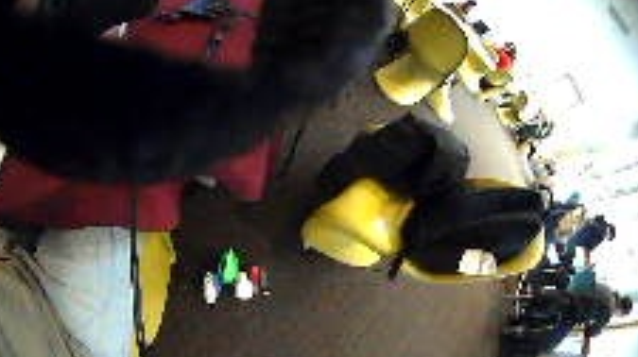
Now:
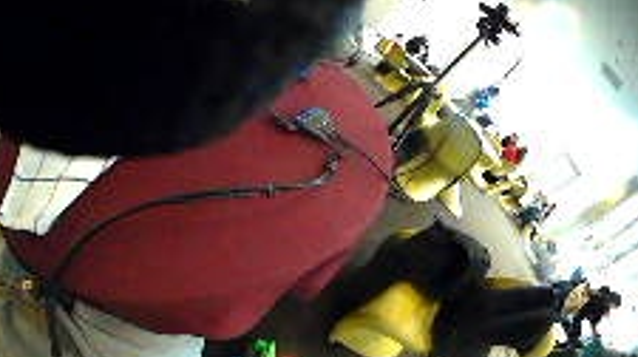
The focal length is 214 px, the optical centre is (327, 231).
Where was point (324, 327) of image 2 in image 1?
[295, 232]
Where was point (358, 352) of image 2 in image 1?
[333, 259]
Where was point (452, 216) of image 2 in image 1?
[442, 122]
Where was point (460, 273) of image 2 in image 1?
[429, 166]
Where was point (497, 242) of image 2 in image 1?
[490, 152]
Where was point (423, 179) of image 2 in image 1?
[407, 81]
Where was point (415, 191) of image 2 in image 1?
[398, 93]
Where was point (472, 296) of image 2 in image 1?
[445, 195]
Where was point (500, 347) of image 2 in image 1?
[475, 251]
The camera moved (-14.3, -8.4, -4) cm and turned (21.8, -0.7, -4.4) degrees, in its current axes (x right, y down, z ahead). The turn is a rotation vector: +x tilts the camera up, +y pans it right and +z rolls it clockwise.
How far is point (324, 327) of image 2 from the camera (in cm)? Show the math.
In image 1: (295, 232)
Lens distortion: small
Corrected for the turn = (295, 232) rotated by (-21.8, 0.7, 4.4) degrees = (292, 315)
Shift in x = 292 - 324 = -32 px
Pixels from centre = 292 - 327 = -35 px
Depth = (focal length * move right - pixels from centre * move ahead) / shift = (214 * (-14.3) - (-35) * (-4)) / (-32) = (-3060.2 - 140) / (-32) = -3200.2 / (-32) = 100.0 cm
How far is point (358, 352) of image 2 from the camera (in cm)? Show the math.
In image 1: (333, 259)
Lens distortion: too large to triangulate
Depth by eye ≈ 100.1 cm
